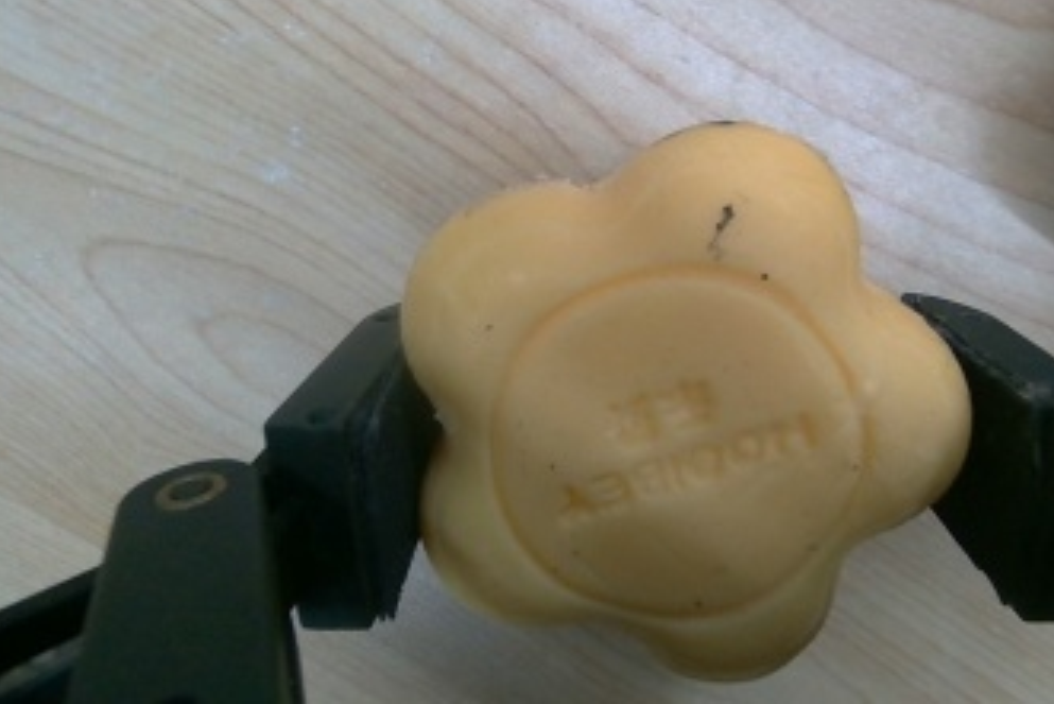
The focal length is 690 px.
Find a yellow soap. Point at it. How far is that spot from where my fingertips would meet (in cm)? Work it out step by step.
Where the fingertips would meet: pixel (687, 361), depth: about 11.2 cm
Yellow soap: pixel (695, 396), depth: about 6.2 cm
Forward = object depth - fingertip depth = 6.2 - 11.2 = -5.0 cm
Right of the fingertips: about -0.3 cm
Down from the fingertips: about 0.0 cm
Straight-line distance = sqrt(forward^2 + right^2 + down^2) = sqrt((-5.0)^2 + (-0.3)^2 + 0.0^2) = 5.0 cm
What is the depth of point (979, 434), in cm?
7.8
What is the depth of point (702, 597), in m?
0.07
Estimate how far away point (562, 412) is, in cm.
6.2
